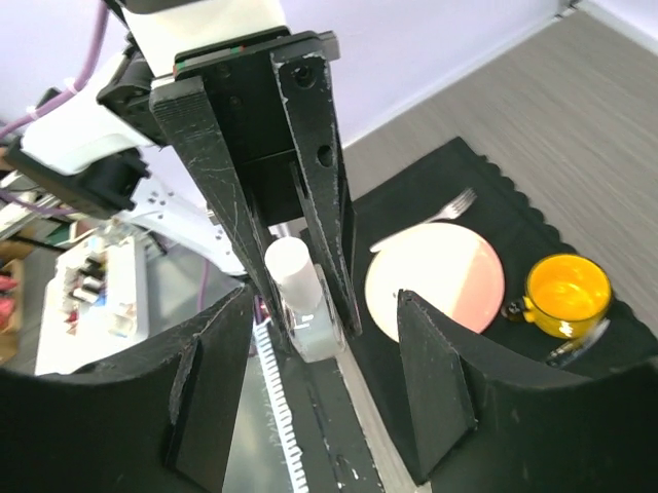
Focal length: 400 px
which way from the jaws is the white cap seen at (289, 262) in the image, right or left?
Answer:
left
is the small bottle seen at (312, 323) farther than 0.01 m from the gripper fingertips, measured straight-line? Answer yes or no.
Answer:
Yes
